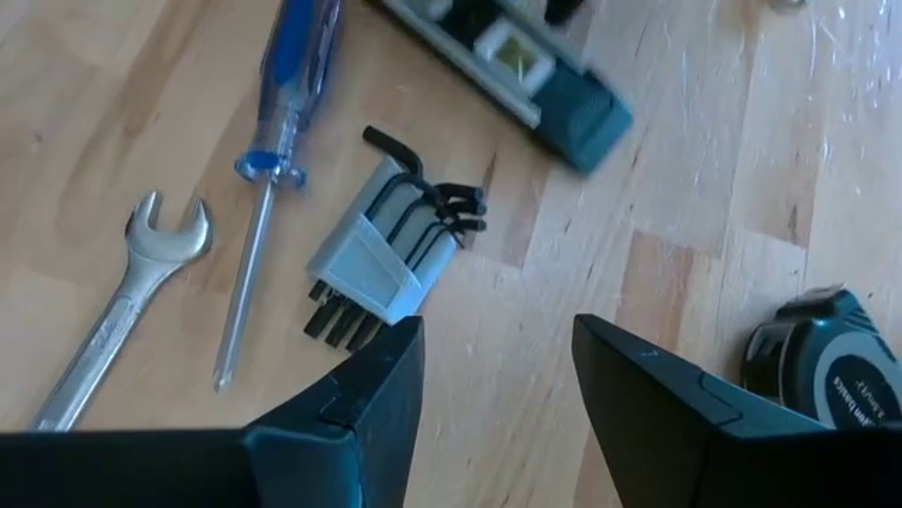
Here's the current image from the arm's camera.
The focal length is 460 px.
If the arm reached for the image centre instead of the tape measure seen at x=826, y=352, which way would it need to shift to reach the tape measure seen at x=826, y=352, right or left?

right

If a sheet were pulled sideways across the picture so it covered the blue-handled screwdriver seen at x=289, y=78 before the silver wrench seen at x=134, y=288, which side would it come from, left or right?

right

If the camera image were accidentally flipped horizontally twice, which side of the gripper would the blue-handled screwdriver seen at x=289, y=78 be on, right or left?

left

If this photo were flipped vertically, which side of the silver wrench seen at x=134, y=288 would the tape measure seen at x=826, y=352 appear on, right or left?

right

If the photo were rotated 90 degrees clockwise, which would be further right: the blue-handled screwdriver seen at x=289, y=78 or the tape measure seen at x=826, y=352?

the blue-handled screwdriver

